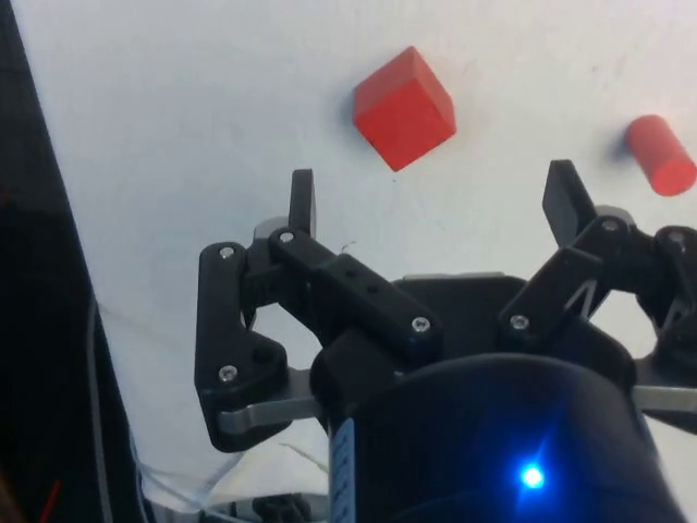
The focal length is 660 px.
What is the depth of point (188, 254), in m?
0.571
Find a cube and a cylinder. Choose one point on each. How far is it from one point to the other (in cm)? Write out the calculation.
Cube: pixel (403, 106), depth ~ 41.2 cm
Cylinder: pixel (660, 154), depth ~ 42.9 cm
Gap across the image ~ 16.8 cm
Depth gap = 42.9 - 41.2 = 1.7 cm
Distance = sqrt(gap across the image**2 + depth gap**2) = sqrt(16.8**2 + 1.7**2) = 16.9 cm
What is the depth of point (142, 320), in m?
0.628
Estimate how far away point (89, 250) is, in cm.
57.8
